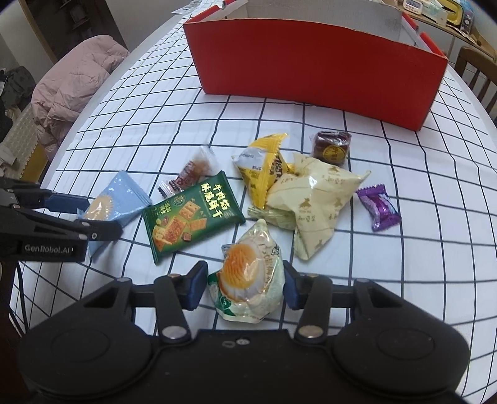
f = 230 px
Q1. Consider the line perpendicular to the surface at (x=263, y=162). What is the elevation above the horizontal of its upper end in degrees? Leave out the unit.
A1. 53

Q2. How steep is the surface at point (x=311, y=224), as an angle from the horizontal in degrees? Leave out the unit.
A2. 47

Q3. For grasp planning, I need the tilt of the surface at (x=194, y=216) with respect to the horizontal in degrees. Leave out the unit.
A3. 5

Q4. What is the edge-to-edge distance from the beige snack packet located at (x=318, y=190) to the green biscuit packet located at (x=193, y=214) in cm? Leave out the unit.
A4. 2

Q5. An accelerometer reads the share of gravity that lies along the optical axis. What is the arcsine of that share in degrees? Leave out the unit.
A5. 61

